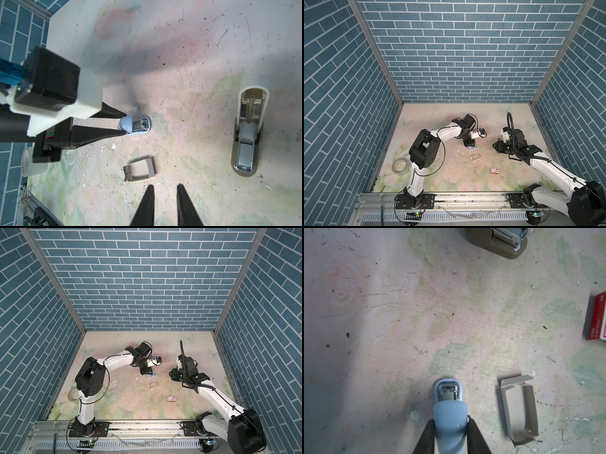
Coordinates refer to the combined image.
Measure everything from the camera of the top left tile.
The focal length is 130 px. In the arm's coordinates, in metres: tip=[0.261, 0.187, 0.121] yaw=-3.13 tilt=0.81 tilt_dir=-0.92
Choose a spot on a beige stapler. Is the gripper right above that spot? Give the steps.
Beige stapler: pixel (247, 132)
Where the gripper would land: (202, 165)
Offset right in the image ≈ 0.058 m
Offset up in the image ≈ 0.042 m
Image right, in the arm's axes = (cos(yaw), sin(yaw)) = (cos(-3.13), sin(-3.13)) = (-1.000, -0.012)
Image up, in the arm's axes = (-sin(yaw), cos(yaw)) = (0.012, -1.000)
Move = offset right · image right + offset up · image up = 0.058 · (-1.000, -0.012) + 0.042 · (0.012, -1.000) = (-0.057, -0.043) m
New position = tip + move = (0.261, 0.187) + (-0.057, -0.043) = (0.204, 0.144) m
Length of the move = √((-0.057)² + (-0.043)²) = 0.071 m
Lined up (within 0.02 m)? 0.071 ≥ 0.02, so no
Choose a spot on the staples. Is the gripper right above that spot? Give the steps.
Staples: pixel (245, 154)
Where the gripper would land: (202, 165)
Offset right in the image ≈ 0.054 m
Offset up in the image ≈ 0.018 m
Image right, in the arm's axes = (cos(yaw), sin(yaw)) = (cos(-3.13), sin(-3.13)) = (-1.000, -0.012)
Image up, in the arm's axes = (-sin(yaw), cos(yaw)) = (0.012, -1.000)
Move = offset right · image right + offset up · image up = 0.054 · (-1.000, -0.012) + 0.018 · (0.012, -1.000) = (-0.054, -0.019) m
New position = tip + move = (0.261, 0.187) + (-0.054, -0.019) = (0.207, 0.168) m
Length of the move = √((-0.054)² + (-0.019)²) = 0.057 m
Lined up (within 0.02 m)? 0.057 ≥ 0.02, so no
